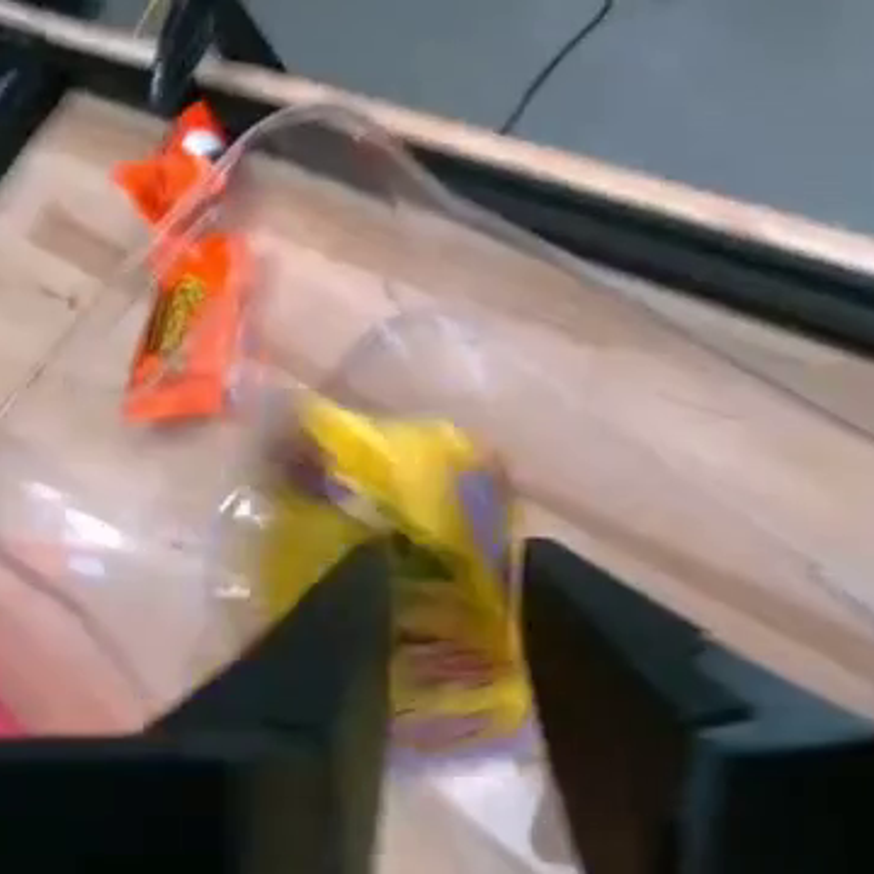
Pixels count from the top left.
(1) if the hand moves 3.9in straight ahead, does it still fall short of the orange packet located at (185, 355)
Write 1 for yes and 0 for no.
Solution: 1
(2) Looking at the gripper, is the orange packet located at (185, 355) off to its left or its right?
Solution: left
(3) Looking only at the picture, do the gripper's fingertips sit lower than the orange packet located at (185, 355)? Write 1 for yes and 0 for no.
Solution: 1
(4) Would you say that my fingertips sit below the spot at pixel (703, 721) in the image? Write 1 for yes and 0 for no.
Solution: 0
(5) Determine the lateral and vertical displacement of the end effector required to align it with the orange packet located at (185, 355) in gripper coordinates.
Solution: left by 4.0in / down by 1.3in
